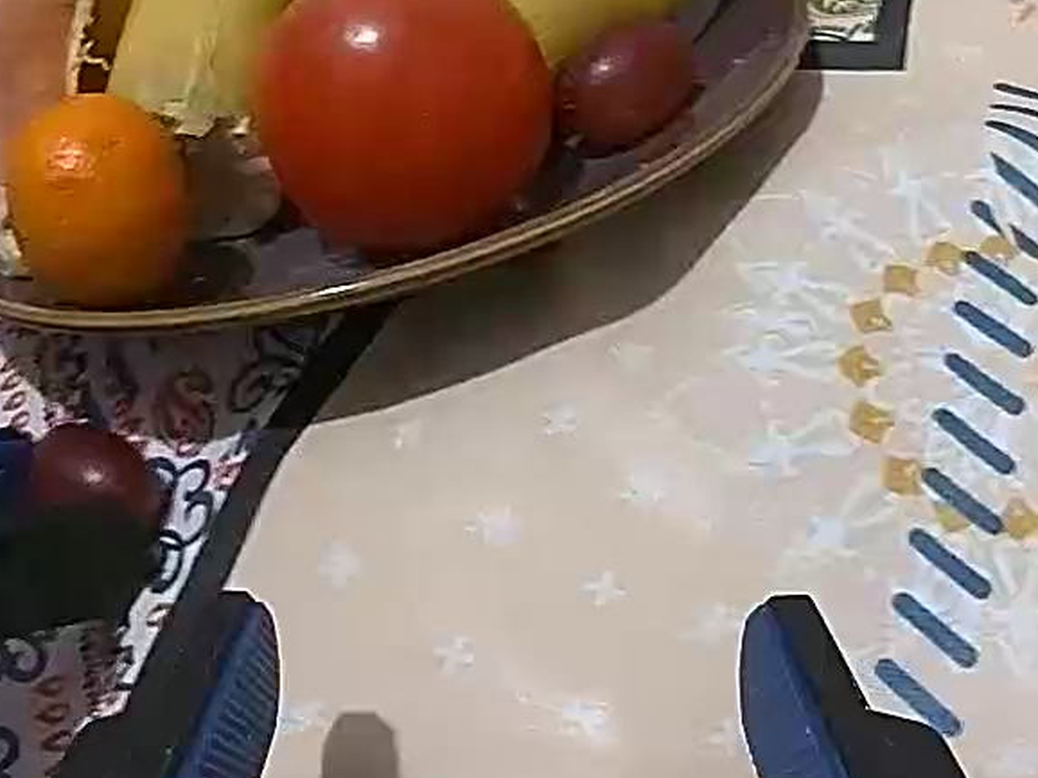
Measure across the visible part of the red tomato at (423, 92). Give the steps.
True span ~ 4.5 cm
Edge pixels: (273, 168), (533, 38)
Apparent span = sqrt((533 - 273)**2 + (168 - 38)**2) = 291 px
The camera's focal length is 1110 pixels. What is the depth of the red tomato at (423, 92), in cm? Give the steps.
Depth = focal length * true span / apparent span = 1110 * 4.5 / 291 = 17.2 cm
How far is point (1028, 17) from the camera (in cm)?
20.1
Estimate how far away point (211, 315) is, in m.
0.154
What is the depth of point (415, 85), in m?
0.159
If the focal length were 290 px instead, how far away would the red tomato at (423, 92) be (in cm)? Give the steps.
Depth = focal length * true span / apparent span = 290 * 4.5 / 291 = 4.5 cm
